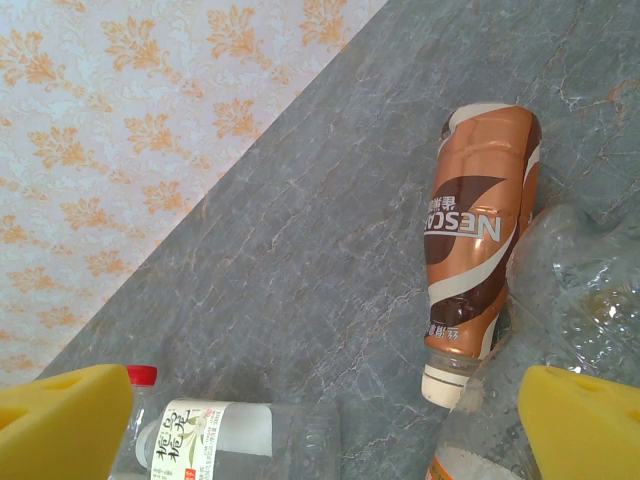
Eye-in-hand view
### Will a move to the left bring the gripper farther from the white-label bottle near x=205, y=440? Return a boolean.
false

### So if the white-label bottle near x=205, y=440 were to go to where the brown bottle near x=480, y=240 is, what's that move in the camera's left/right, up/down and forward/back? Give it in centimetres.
right 16.3 centimeters, up 14.2 centimeters, back 7.6 centimeters

